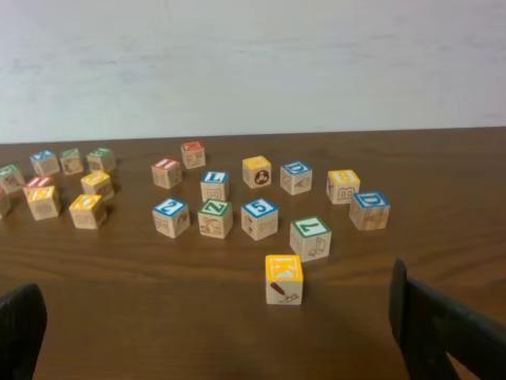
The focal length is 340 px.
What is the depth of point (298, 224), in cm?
34.2
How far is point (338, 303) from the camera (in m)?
0.292
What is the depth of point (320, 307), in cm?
29.1
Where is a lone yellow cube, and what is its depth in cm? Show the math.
Pixel: (284, 277)
Opposite edges: (284, 254), (284, 304)
Apparent span = 304 − 254 = 50 px
True span ≈ 4.2 cm
Distance = focal length × true span ÷ apparent span = 340 × 4.2 ÷ 50 = 28.6 cm
